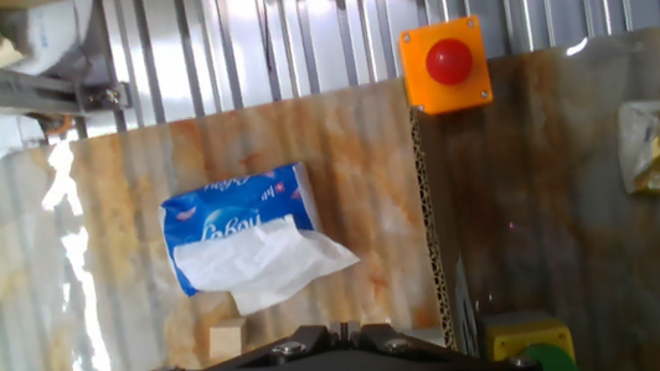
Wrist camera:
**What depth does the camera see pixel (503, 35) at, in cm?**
55.6 cm.

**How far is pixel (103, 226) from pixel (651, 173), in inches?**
Around 21.3 in.

